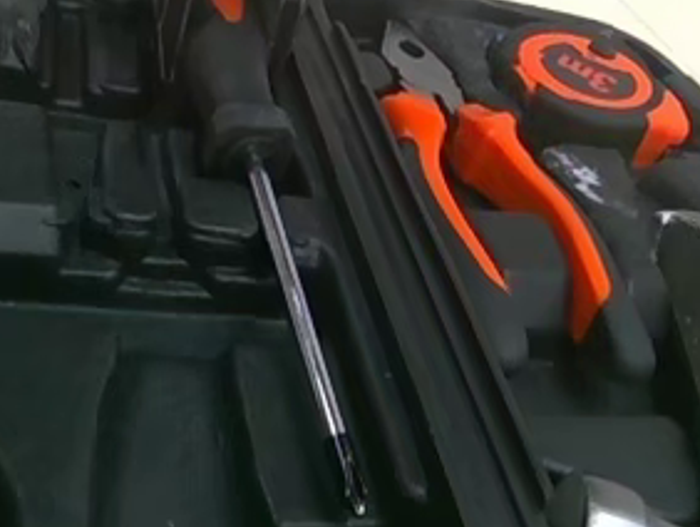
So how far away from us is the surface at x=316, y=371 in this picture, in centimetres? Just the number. 18.9
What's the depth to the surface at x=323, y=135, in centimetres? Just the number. 24.3
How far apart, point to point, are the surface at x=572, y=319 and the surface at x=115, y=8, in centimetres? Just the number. 15.3
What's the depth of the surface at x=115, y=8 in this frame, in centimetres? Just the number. 27.4
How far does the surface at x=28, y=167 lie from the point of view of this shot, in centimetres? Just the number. 21.1
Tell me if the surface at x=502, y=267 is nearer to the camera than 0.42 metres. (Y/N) Y
